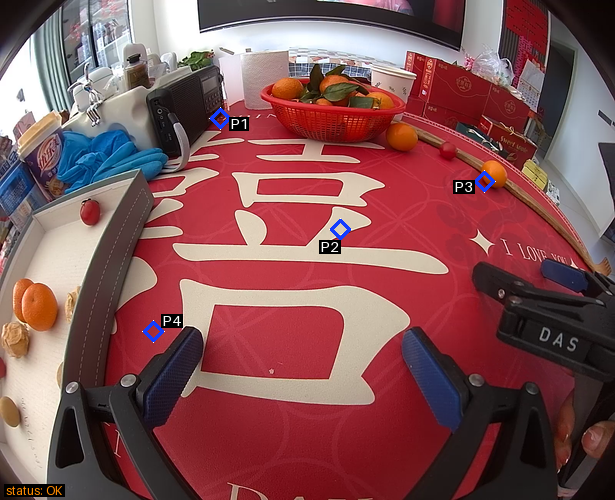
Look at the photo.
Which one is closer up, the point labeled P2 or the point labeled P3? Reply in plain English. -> Weighing the point labeled P2 against the point labeled P3 for camera distance, the nearer is the point labeled P2.
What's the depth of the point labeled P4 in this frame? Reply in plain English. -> Looking through the camera, the point labeled P4 is about 11.1 cm away.
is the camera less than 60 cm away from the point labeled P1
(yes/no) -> yes
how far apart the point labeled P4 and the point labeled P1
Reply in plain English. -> A string stretched from the point labeled P4 to the point labeled P1 would measure 31.4 cm.
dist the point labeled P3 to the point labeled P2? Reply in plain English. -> The segment joining the point labeled P3 and the point labeled P2 has a length of 21.3 cm.
